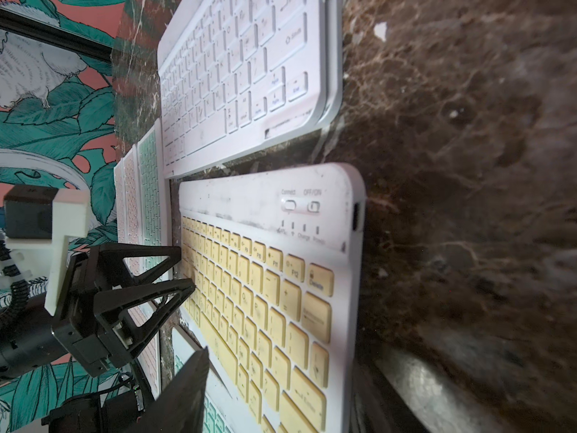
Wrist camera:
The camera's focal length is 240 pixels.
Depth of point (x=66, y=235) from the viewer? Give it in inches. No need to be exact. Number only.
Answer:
7
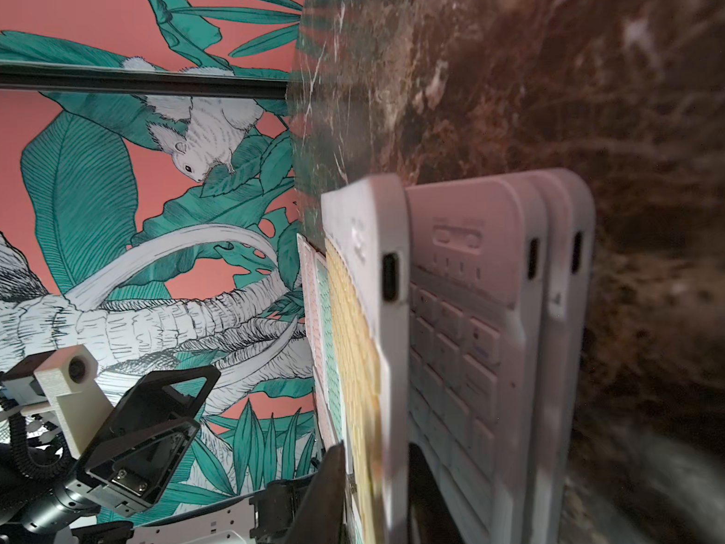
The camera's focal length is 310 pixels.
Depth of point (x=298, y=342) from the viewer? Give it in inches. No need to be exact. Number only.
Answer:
33
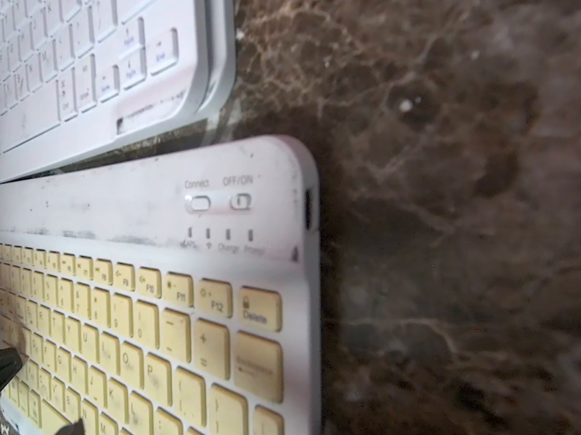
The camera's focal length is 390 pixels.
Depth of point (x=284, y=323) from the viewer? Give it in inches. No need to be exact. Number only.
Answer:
4
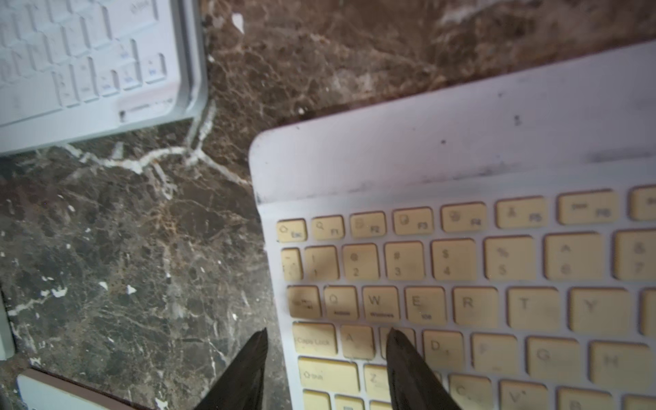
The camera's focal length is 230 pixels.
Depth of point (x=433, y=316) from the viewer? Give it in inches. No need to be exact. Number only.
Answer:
3
